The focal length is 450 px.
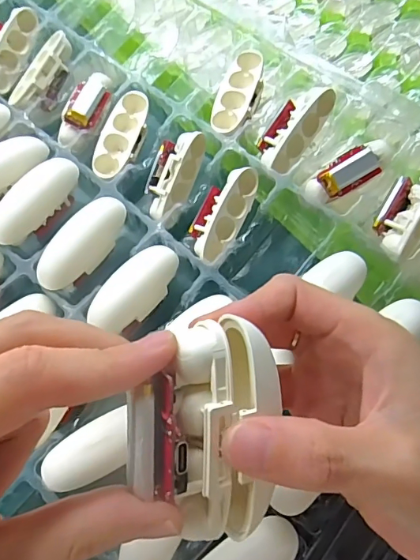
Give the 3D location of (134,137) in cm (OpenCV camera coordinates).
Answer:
(-5.0, -9.5, 29.9)

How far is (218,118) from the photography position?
293mm

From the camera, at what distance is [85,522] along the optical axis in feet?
0.381

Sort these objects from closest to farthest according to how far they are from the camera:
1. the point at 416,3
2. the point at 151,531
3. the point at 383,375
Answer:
the point at 151,531, the point at 383,375, the point at 416,3

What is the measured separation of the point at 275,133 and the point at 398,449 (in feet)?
0.713

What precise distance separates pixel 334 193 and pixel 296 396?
14.1 centimetres

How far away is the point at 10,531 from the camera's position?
0.112m

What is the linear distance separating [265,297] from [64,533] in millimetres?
88

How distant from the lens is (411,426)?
0.131 m

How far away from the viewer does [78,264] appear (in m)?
0.266

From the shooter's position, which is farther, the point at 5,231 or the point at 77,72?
the point at 77,72

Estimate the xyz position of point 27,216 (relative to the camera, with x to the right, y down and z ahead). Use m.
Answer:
(-0.113, -0.040, 0.277)

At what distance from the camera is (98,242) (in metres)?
0.270

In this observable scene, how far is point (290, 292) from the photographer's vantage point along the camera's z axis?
0.506 ft

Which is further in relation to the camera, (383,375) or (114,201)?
(114,201)

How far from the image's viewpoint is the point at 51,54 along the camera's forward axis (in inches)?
12.47

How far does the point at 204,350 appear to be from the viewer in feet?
0.410

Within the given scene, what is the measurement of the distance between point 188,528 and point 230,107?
24.9 centimetres

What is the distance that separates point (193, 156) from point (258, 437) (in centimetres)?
21.2

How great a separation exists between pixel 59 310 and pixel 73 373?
0.540 feet

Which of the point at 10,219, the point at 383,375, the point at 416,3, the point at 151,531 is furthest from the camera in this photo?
the point at 416,3

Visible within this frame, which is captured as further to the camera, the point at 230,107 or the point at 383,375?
the point at 230,107

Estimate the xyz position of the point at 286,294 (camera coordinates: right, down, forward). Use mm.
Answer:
(26, 5, 154)
